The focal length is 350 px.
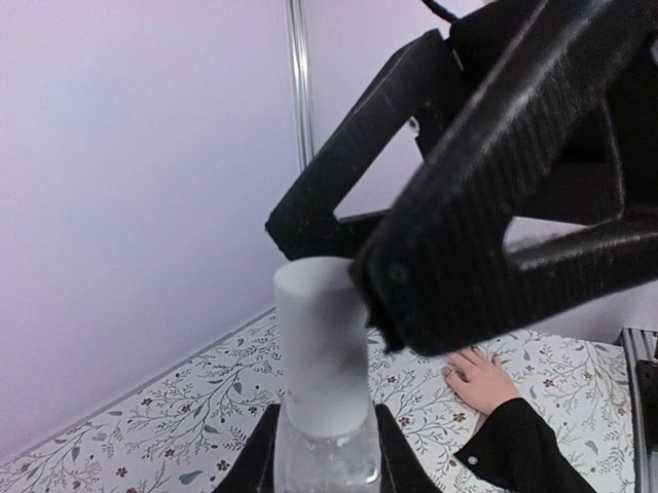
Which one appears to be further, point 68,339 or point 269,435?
point 68,339

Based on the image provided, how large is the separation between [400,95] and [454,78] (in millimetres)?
22

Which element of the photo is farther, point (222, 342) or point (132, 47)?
point (222, 342)

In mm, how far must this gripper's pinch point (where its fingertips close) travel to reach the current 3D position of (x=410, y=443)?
368

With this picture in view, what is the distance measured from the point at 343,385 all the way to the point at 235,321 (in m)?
0.700

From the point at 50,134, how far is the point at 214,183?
1.040ft

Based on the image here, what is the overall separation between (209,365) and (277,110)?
546 mm

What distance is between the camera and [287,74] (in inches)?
29.43

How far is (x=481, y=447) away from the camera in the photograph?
34.6cm

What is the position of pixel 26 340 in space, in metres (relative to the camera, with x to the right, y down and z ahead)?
(-0.437, 0.144, 0.368)

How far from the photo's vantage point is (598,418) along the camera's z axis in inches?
13.31

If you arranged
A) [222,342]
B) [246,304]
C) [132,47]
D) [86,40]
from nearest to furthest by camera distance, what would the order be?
[86,40]
[132,47]
[222,342]
[246,304]

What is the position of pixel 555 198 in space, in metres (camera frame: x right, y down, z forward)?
(0.068, -0.013, 0.087)

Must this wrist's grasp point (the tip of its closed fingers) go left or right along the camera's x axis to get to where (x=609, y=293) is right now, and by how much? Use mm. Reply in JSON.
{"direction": "right", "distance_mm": 46}

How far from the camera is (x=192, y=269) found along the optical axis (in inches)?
24.21

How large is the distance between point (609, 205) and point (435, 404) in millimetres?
449

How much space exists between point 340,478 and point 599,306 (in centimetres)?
72.4

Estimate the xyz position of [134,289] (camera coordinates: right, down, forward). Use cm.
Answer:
(-31.8, 7.8, 52.0)

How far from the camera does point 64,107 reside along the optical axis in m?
0.384

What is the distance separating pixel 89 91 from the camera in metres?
0.411

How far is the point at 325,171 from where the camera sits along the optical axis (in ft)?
0.270

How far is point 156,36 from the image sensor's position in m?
0.478

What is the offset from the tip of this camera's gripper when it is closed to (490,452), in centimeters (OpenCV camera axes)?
(19.6, 19.8, 23.9)

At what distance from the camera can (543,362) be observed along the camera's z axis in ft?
1.573

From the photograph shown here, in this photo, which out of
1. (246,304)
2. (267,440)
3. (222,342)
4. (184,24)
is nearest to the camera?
(267,440)

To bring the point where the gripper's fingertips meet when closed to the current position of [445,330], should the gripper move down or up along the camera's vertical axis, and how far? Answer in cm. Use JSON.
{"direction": "up", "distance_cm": 4.1}

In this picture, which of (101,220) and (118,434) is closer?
(118,434)
